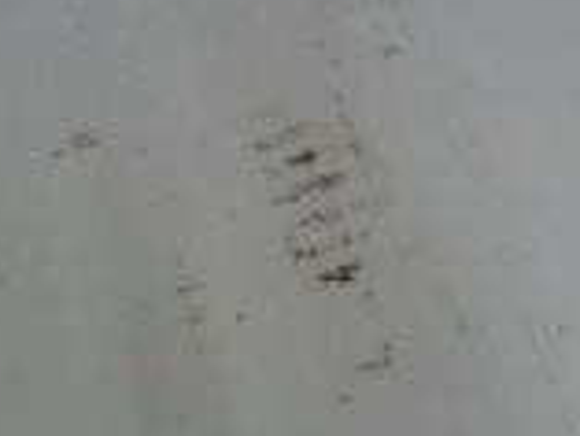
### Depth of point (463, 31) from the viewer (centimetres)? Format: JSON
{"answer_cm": 33.4}

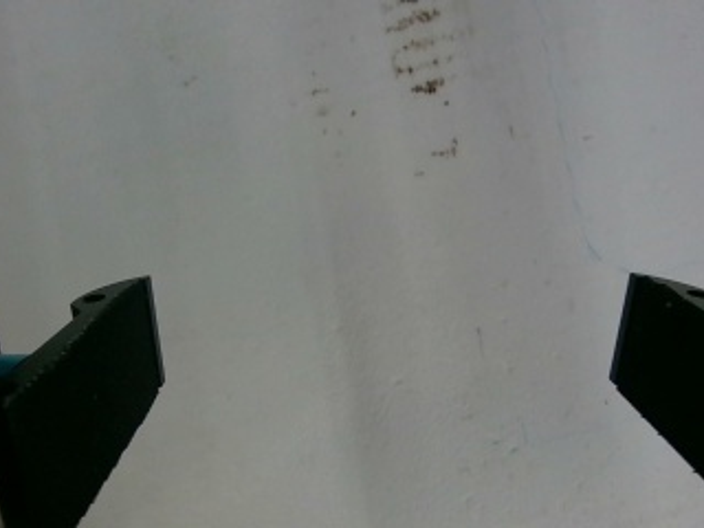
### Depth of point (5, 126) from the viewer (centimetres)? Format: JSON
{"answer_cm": 23.1}

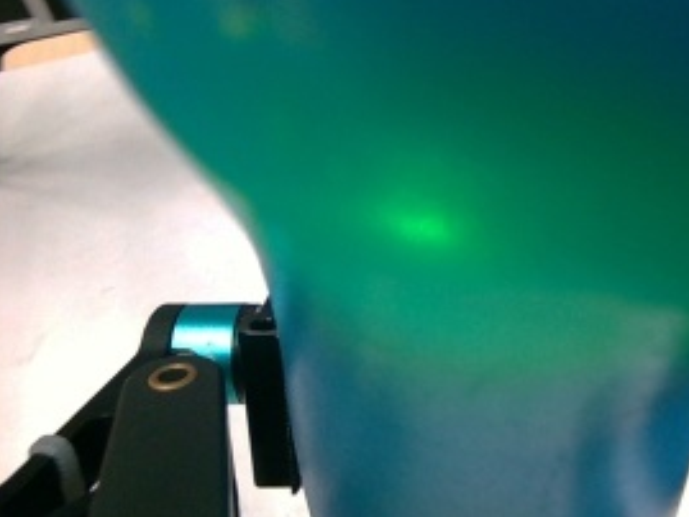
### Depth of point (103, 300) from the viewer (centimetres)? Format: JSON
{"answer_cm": 30.8}

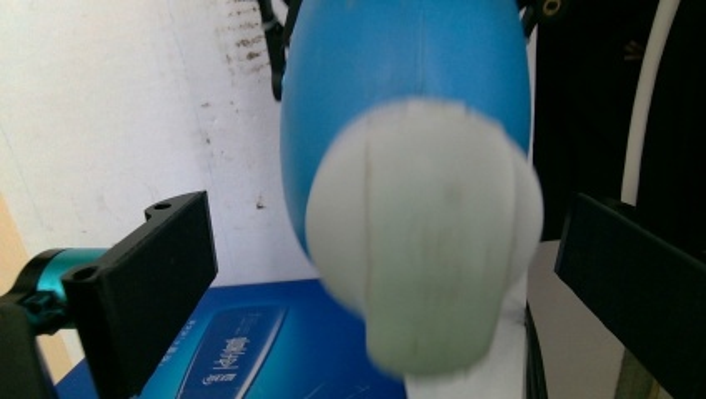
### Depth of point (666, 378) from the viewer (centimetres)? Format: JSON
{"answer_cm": 7.0}

